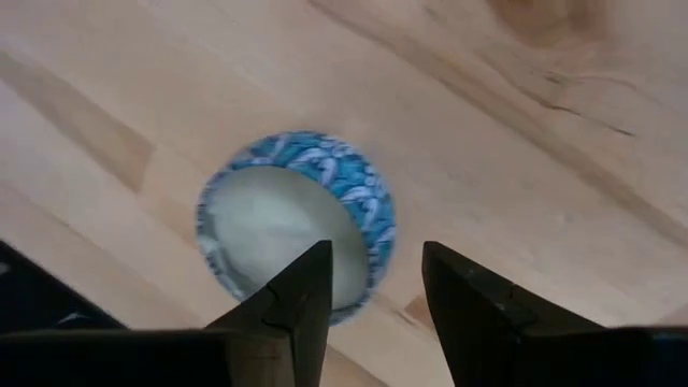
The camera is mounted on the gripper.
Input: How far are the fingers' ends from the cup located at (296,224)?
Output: approx. 29 millimetres
